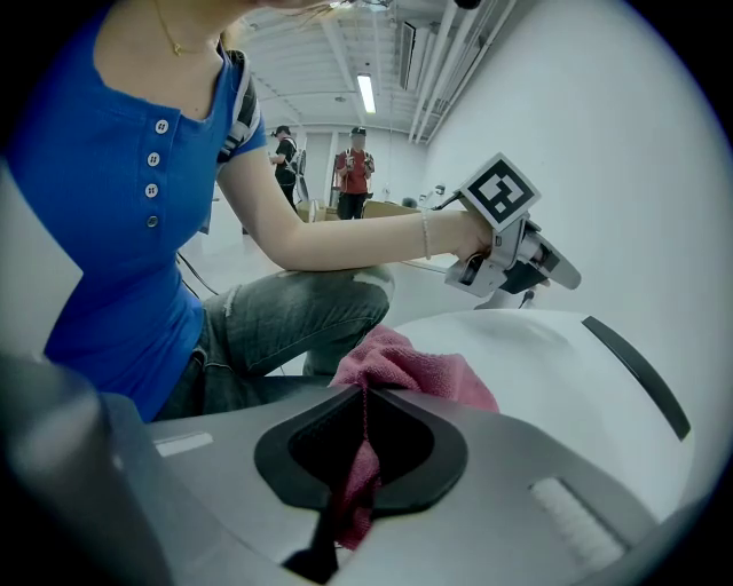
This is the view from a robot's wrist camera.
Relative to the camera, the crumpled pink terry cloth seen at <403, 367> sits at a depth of 10.0 cm.
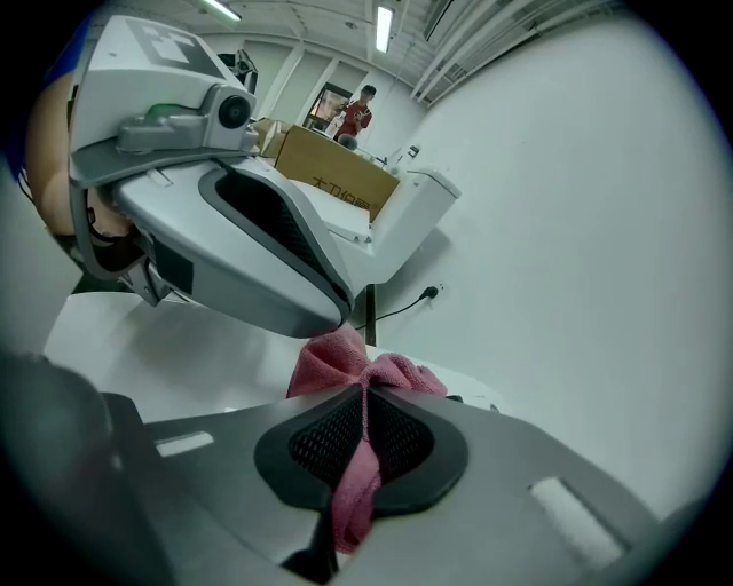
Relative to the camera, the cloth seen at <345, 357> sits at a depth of 12.0 cm.
